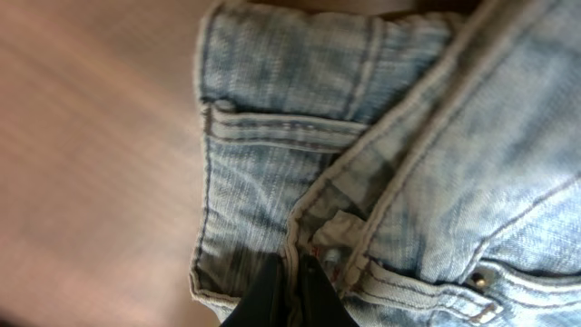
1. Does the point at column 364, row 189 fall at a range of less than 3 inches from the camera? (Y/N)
N
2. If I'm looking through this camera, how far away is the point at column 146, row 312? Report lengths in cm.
16 centimetres
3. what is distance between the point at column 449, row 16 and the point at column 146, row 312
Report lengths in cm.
19 centimetres
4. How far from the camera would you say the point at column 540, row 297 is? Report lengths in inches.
4 inches
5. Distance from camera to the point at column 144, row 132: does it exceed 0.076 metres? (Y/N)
Y
